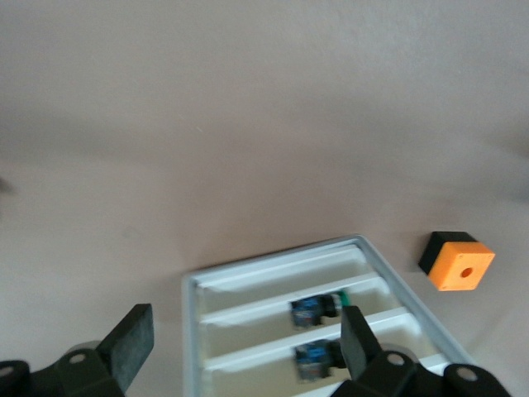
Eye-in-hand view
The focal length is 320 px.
(1) You're trying to reach the drawer at pixel (281, 271). Move left or right? Answer in JSON.
Solution: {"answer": "right"}
(2) How far ahead along the tool axis is the drawer at pixel (281, 271) from the TCP? Report lengths in inches. A rough figure will do. Answer in JSON.
Solution: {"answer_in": 12}
